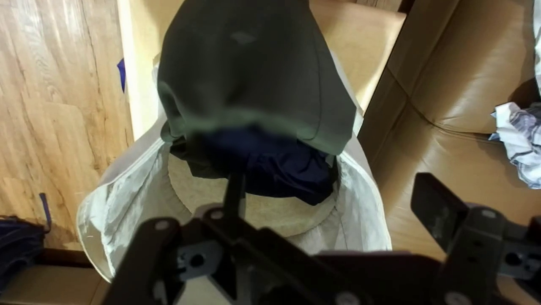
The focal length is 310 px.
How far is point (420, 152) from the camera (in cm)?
77.2
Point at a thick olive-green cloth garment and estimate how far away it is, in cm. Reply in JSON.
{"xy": [258, 76], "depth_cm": 23.1}
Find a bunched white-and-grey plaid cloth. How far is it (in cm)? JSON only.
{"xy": [525, 140], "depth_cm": 63.1}
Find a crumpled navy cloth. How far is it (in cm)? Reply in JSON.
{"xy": [291, 173], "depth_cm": 59.4}
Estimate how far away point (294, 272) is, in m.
0.080
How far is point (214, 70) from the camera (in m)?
0.224
